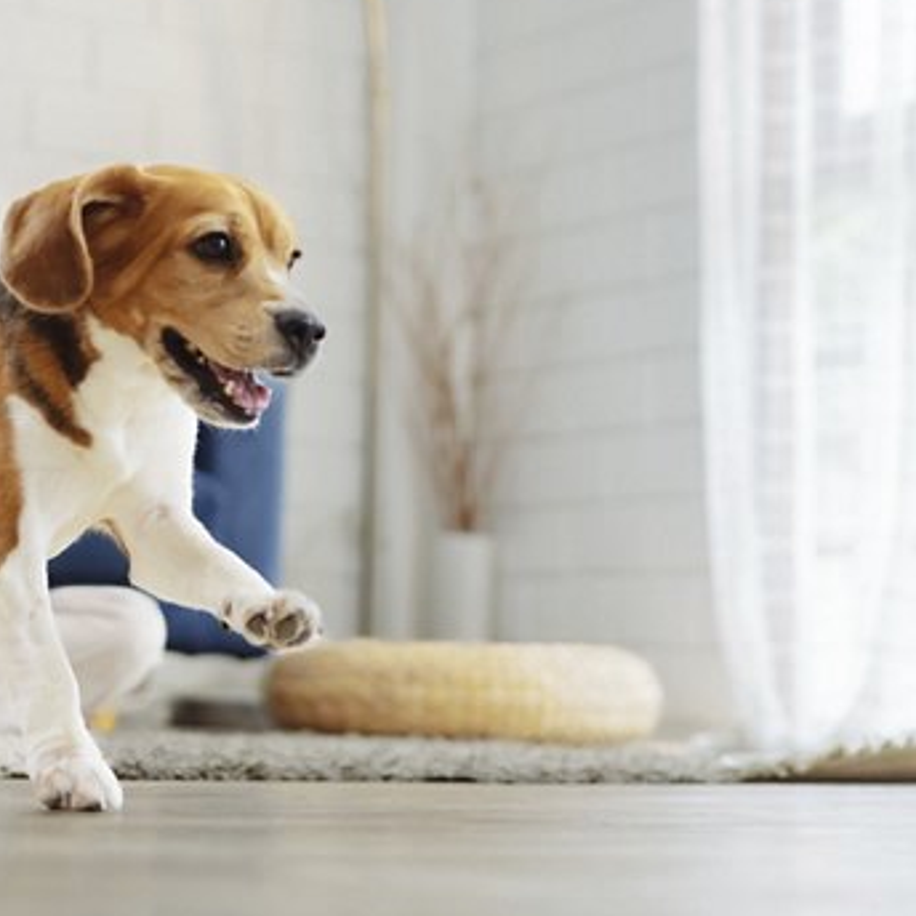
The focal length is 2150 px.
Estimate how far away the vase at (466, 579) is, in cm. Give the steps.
Edge pixels: (463, 532), (461, 640)
Physical span ≈ 21.3 cm
Apparent span = sqrt((463 - 461)^2 + (640 - 532)^2) = 108 px
Depth = focal length * physical span / apparent span = 2150 * 21.3 / 108 = 424.0 cm
